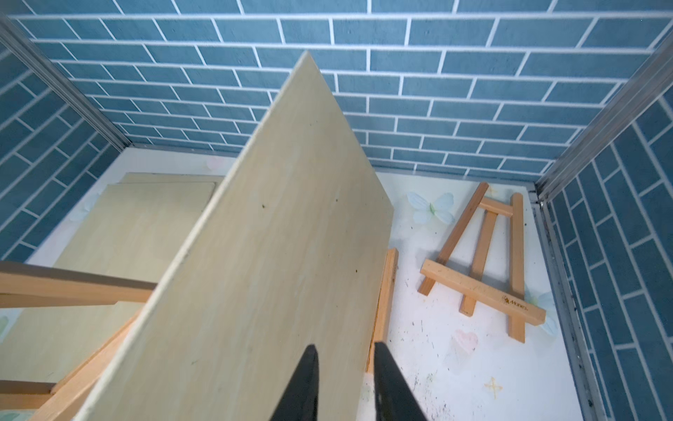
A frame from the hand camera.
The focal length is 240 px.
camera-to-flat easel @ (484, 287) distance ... 16 in
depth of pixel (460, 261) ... 19 in
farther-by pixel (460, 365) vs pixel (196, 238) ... 9 in
